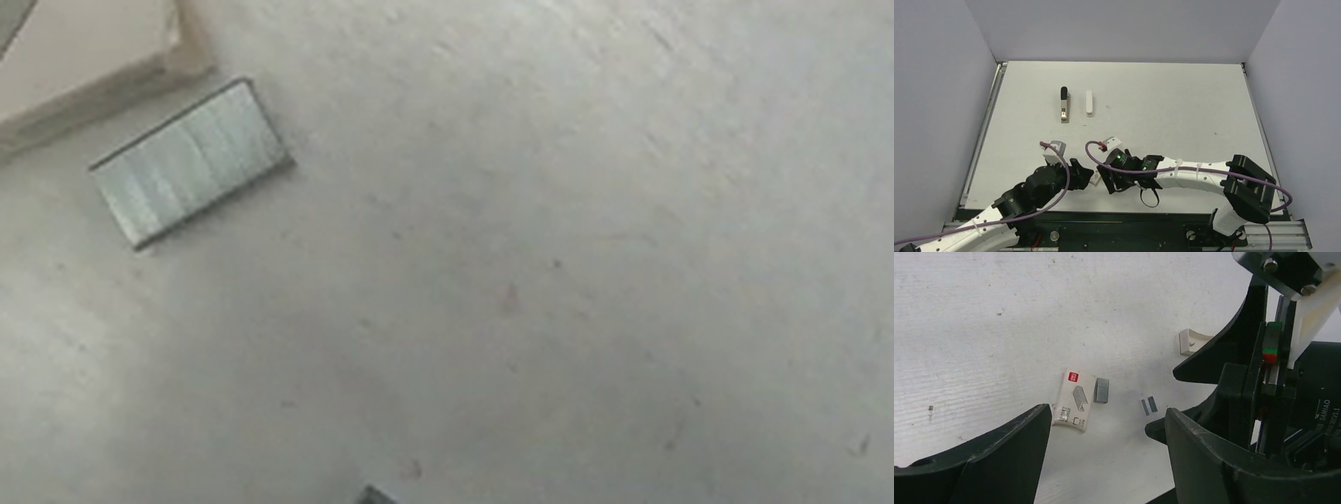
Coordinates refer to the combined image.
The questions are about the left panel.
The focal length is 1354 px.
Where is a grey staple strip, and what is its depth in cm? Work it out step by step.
Location: (192, 166)
Endpoints: (107, 210), (271, 117)
Apparent size = √((271 − 107)² + (210 − 117)²) = 189 px
Real size ≈ 2.5 cm
Depth = focal length × real size ÷ apparent size = 1354 × 2.5 ÷ 189 = 17.9 cm
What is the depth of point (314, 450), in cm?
18.9
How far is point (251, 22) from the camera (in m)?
0.177
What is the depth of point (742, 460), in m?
0.183
